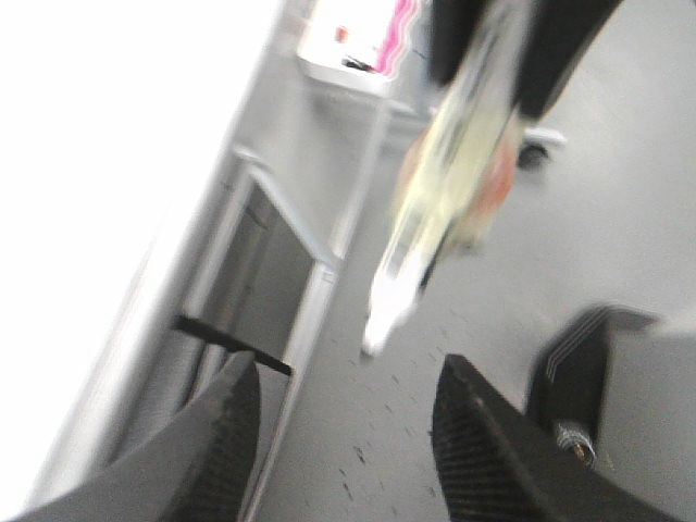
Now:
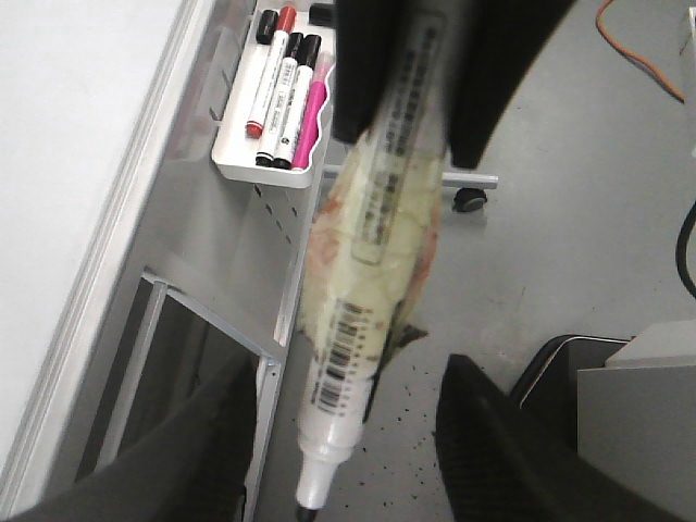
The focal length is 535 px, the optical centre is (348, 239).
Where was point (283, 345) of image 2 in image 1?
[340, 257]
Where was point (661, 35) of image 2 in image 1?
out of view
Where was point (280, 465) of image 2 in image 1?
[313, 381]
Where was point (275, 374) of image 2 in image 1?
[330, 282]
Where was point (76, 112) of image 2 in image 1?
out of view
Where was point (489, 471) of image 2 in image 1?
on the gripper
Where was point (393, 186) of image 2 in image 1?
moved
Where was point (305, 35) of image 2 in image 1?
out of view
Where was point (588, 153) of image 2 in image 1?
[663, 126]
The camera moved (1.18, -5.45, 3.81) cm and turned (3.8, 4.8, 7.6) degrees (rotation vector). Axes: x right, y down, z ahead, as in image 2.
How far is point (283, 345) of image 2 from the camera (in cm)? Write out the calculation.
In image 1: (340, 257)
Lens distortion: small
With the camera's turn undone = (340, 257) rotated by (-3.8, -4.8, -7.6) degrees = (300, 297)
Disparity in y = 297 - 345 = -48 px
Pixels from centre = 297 - 239 = 58 px
Depth = (focal length · move down - pixels from centre · move ahead) / disparity = (535 · (-5.45) - 58 · 3.81) / (-48) = (-2915.75 - 220.98) / (-48) = -3136.73 / (-48) = 65.3 cm
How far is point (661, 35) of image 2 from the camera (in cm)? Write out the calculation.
In image 1: out of view, so can't triangulate
Depth ≈ 127.2 cm
